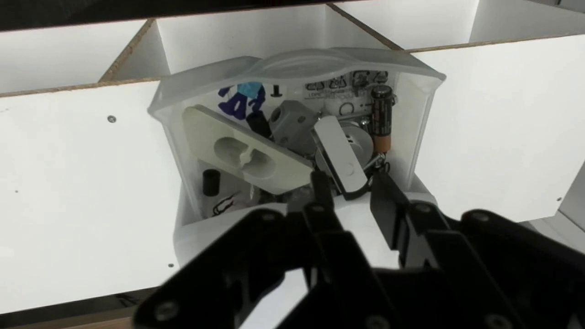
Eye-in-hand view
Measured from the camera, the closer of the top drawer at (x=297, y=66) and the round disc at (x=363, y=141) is the top drawer.
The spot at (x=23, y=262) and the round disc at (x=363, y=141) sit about 44.0 cm from each other.
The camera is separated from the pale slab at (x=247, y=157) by 21.9 cm.
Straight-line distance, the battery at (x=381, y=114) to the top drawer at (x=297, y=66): 8.0 cm.
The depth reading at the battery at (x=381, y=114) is 22.5 cm.
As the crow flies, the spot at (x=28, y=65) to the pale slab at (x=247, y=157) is 55.9 cm.
